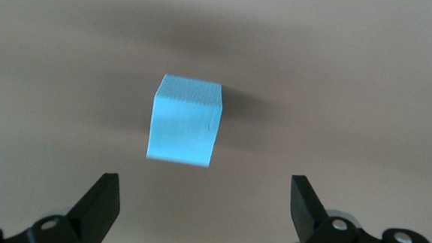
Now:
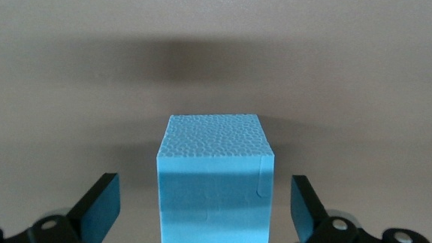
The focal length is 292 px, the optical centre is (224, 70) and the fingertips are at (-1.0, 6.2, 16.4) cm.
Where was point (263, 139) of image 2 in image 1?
[219, 99]
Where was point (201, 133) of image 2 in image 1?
[183, 89]
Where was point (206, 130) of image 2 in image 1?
[186, 88]
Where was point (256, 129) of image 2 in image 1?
[217, 92]
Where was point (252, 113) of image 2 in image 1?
[218, 82]
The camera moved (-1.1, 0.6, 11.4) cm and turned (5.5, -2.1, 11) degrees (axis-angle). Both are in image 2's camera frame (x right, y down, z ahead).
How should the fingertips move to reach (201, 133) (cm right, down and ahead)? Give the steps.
Match in image 1: (183, 89)
Lens distortion: small
With the camera's turn undone = (183, 89) rotated by (-5.5, 2.1, -11) degrees = (200, 124)
Shift in y = 124 - 133 = -9 px, too small to triangulate
Depth ≈ 16.7 cm
Right of the camera = (x - centre x) × depth / focal length = (201 - 224) × 16.7 / 292 = -1.3 cm
Down from the camera = (y - centre y) × depth / focal length = (133 - 70) × 16.7 / 292 = 3.6 cm
From the fingertips = (right, down, depth) - fingertips = (-1.3, 3.6, 16.7) - (-1.0, 6.2, 16.4) = (-0.3, -2.6, 0.3) cm
Between the fingers? no
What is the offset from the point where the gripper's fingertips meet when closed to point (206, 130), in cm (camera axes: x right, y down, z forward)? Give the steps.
Match in image 1: (186, 88)
Lens distortion: small
With the camera's turn undone = (186, 88) rotated by (-5.5, 2.1, -11) degrees = (203, 122)
Shift in y = 122 - 130 = -8 px, too small to triangulate
Depth ≈ 17.3 cm
Right of the camera = (x - centre x) × depth / focal length = (206 - 224) × 17.3 / 292 = -1.1 cm
Down from the camera = (y - centre y) × depth / focal length = (130 - 70) × 17.3 / 292 = 3.6 cm
From the fingertips = (right, down, depth) - fingertips = (-1.1, 3.6, 17.3) - (-1.0, 6.2, 16.4) = (-0.1, -2.6, 0.9) cm
Between the fingers? no
